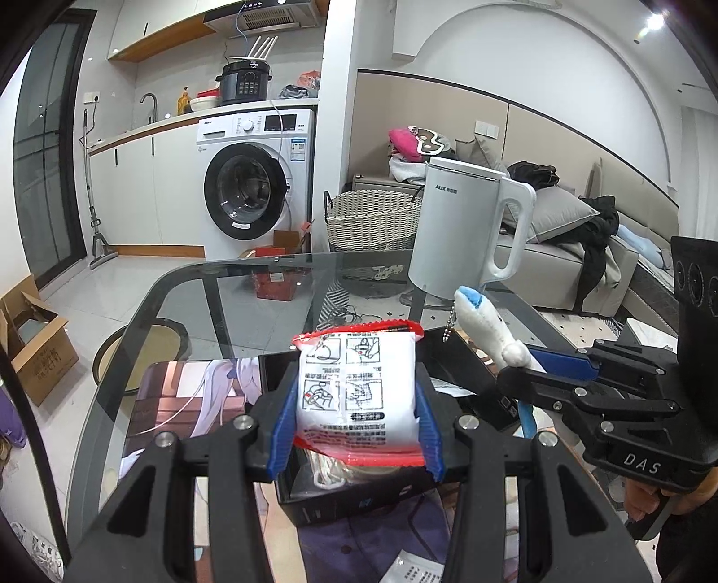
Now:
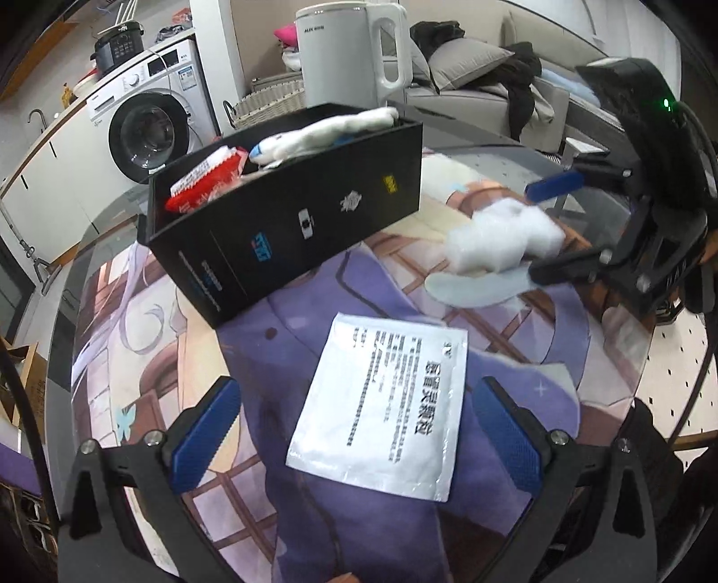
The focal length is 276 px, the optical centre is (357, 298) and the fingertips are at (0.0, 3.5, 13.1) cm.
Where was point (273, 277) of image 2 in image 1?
[361, 510]
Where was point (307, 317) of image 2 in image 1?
[378, 547]
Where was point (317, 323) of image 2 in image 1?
[385, 553]
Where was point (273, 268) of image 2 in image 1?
[365, 508]
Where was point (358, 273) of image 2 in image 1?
[425, 518]
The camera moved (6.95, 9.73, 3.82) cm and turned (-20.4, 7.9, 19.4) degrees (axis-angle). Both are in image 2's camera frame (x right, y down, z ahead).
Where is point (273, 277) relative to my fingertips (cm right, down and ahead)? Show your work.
In image 1: (361, 510)
Lens distortion: too large to triangulate
Estimated depth ≈ 16.2 cm
Right of the camera ≈ -5.1 cm
Down from the camera ≈ -1.3 cm
Offset = (right, down, depth) - fingertips = (-5.1, -1.3, 16.2) - (0.0, 3.5, 13.1) = (-5.1, -4.8, 3.1) cm
Between the fingers? no
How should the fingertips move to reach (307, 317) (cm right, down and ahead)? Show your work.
In image 1: (378, 547)
Lens distortion: too large to triangulate
Estimated depth ≈ 15.6 cm
Right of the camera = (x - centre x) * depth / focal length = (307 - 357) * 15.6 / 276 = -2.8 cm
Down from the camera = (y - centre y) * depth / focal length = (317 - 298) * 15.6 / 276 = 1.1 cm
Offset = (right, down, depth) - fingertips = (-2.8, 1.1, 15.6) - (0.0, 3.5, 13.1) = (-2.8, -2.4, 2.5) cm
Between the fingers? no
